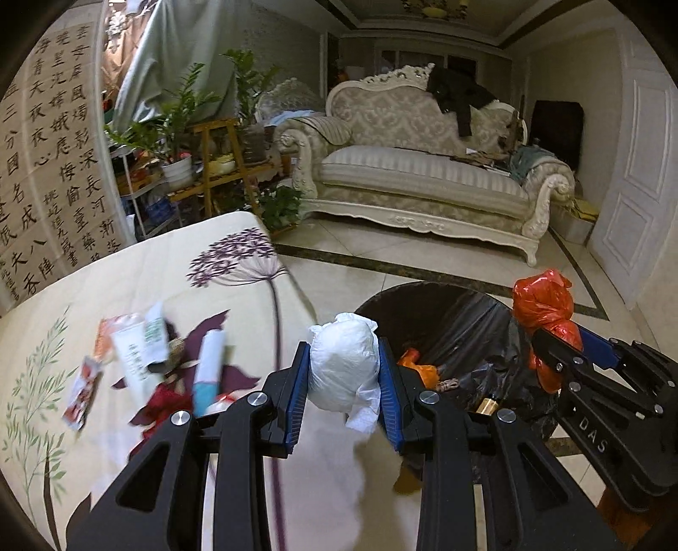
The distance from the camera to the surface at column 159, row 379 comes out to 0.15 m.
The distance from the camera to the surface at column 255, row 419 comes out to 0.07 m.
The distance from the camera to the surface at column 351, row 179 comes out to 1.40 m.
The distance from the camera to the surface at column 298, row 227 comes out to 1.66 m.
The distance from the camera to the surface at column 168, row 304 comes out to 0.22 m.
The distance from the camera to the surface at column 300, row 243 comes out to 1.51 m.
